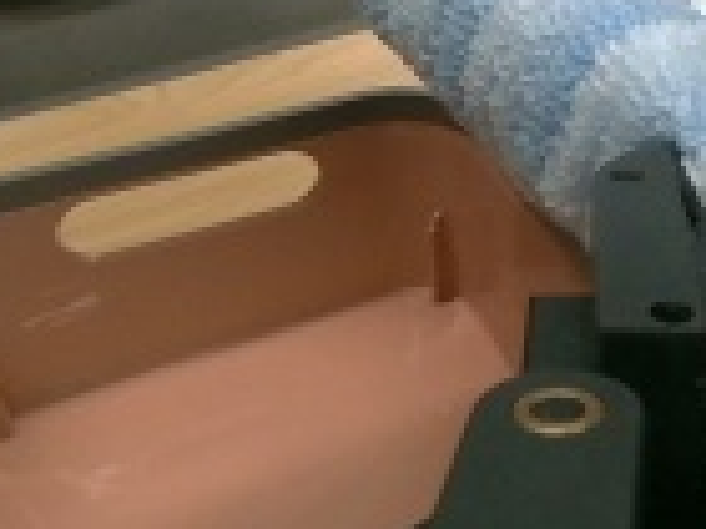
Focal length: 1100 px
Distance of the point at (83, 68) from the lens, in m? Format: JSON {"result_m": 1.729}
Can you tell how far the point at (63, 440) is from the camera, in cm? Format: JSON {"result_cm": 39.1}
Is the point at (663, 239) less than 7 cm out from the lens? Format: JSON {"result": false}
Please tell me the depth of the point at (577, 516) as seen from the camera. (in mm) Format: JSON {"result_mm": 61}
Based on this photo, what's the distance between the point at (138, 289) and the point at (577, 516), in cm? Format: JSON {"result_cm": 34.2}
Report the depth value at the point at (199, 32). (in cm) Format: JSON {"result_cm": 178.0}
